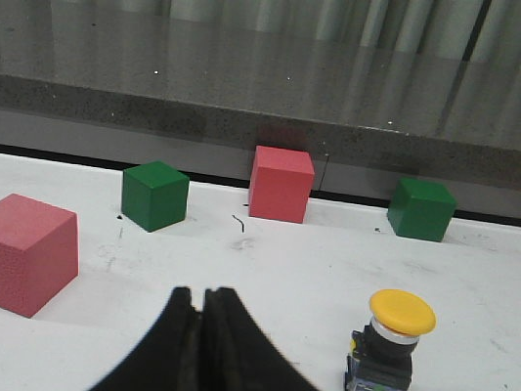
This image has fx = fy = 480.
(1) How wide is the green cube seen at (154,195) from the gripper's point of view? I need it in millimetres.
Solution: About 65 mm
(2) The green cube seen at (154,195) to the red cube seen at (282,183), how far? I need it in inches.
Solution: About 5.3 in
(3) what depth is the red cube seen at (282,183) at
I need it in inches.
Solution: About 19.4 in
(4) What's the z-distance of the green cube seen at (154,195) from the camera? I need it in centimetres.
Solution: About 44.5 cm
